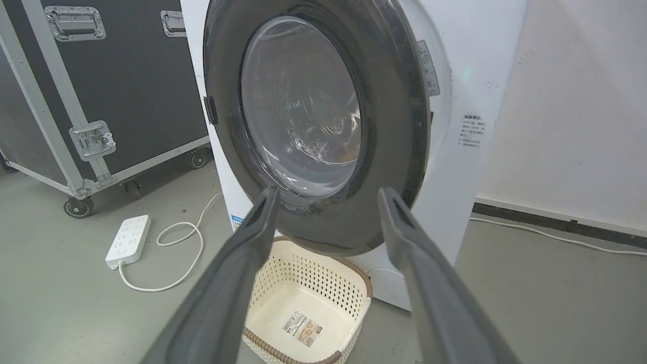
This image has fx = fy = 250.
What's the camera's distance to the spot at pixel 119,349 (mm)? 550 millimetres
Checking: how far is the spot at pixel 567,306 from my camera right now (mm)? 595 millimetres
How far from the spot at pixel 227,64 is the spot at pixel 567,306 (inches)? 39.1 inches
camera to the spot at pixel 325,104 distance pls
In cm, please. 48.7 centimetres
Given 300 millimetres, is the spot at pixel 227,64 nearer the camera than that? no
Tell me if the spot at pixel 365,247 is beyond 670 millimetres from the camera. no
